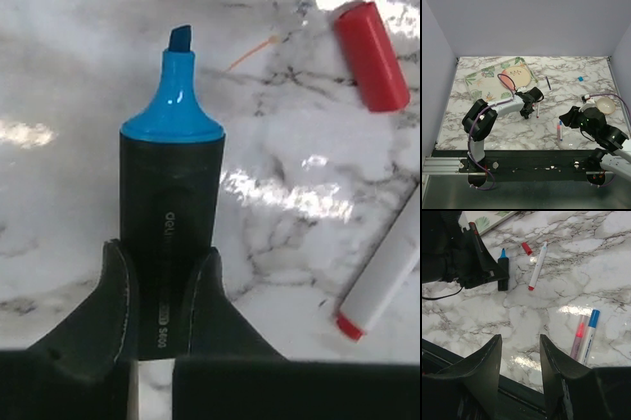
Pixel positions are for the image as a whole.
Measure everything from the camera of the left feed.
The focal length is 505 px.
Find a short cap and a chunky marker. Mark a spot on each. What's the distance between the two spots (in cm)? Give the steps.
Short cap: pixel (371, 56), depth ~ 14.1 cm
Chunky marker: pixel (171, 189), depth ~ 12.5 cm
Offset across the image ~ 6.7 cm
Depth offset = 14.1 - 12.5 = 1.6 cm
Distance = sqrt(offset across the image**2 + depth offset**2) = sqrt(6.7**2 + 1.6**2) = 6.9 cm
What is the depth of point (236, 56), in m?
0.15
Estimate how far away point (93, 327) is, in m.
0.09
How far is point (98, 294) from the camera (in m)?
0.11
